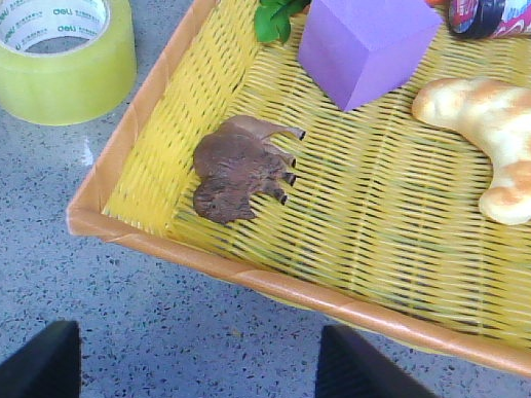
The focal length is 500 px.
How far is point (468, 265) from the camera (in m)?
0.296
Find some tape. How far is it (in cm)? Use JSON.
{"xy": [64, 86], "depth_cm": 33.0}
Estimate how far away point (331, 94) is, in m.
0.361
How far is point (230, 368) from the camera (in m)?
0.272
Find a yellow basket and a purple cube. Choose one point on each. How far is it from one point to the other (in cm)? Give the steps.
Yellow basket: pixel (379, 242), depth ≈ 30.1 cm
Purple cube: pixel (363, 46), depth ≈ 31.4 cm
Difference across the image ≈ 12.0 cm
Depth difference = 31.4 - 30.1 = 1.3 cm
Distance = √(difference across the image² + depth difference²) = √(12.0² + 1.3²) = 12.1 cm
